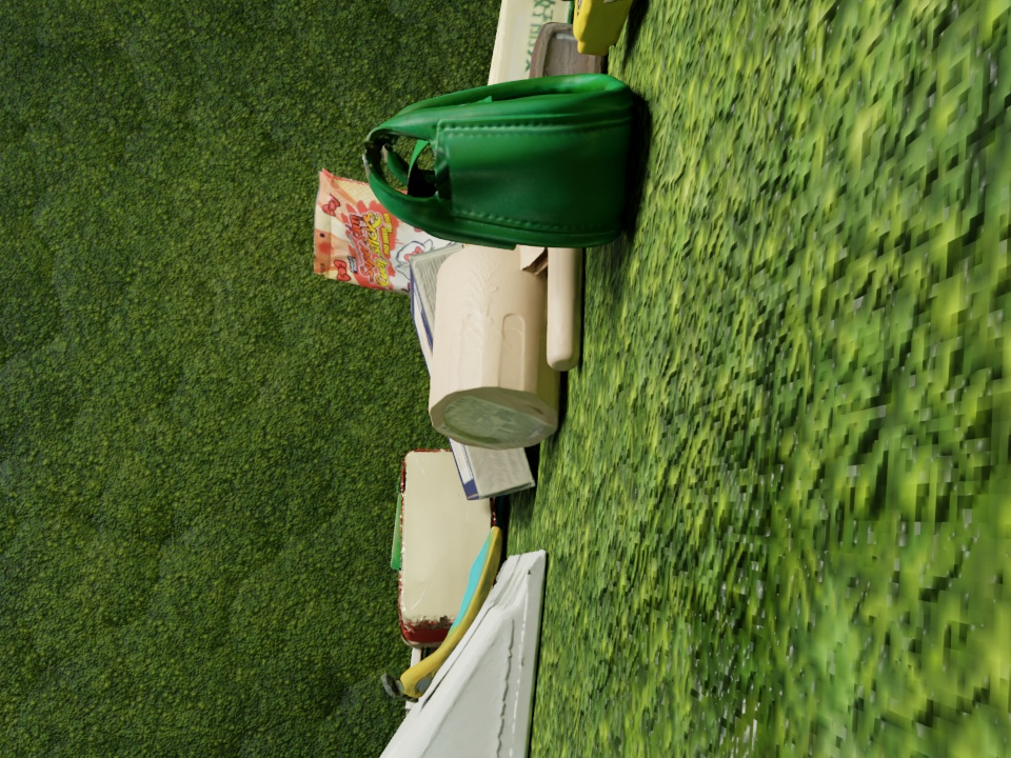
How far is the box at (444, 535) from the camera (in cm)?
85.4
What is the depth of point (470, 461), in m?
0.73
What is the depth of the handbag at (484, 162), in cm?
45.3
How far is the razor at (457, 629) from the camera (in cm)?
66.2
